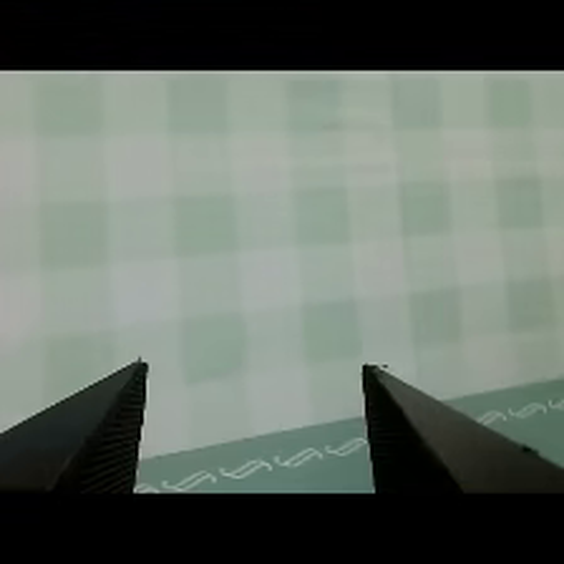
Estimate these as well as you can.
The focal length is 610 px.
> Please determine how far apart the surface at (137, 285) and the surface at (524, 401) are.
28.2 cm
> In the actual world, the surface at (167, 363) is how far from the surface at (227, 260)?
7.3 cm
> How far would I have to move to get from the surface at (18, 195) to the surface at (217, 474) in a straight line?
20.0 cm
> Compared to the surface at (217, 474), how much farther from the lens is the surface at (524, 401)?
6.7 cm
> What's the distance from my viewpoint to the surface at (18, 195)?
34.5 cm
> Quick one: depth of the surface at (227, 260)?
37.6 cm
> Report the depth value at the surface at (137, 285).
35.9 cm
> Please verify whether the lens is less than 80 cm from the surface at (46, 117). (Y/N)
Y
